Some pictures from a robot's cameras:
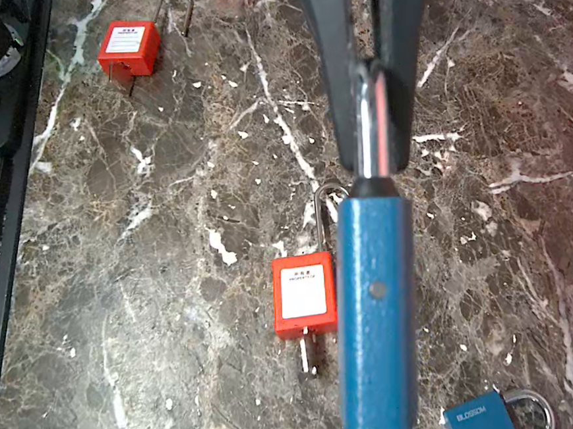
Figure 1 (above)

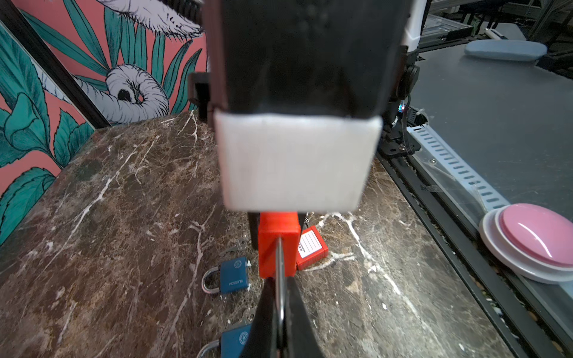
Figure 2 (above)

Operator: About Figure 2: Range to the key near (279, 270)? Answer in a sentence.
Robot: The distance from the camera to the key near (279, 270) comes out to 84 millimeters.
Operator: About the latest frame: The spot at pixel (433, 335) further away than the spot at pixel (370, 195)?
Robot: no
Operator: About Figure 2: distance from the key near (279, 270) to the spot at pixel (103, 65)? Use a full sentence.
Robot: A straight line from the key near (279, 270) to the spot at pixel (103, 65) would be 764 millimeters long.
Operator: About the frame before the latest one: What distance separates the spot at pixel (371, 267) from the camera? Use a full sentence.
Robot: The camera is separated from the spot at pixel (371, 267) by 79 millimeters.
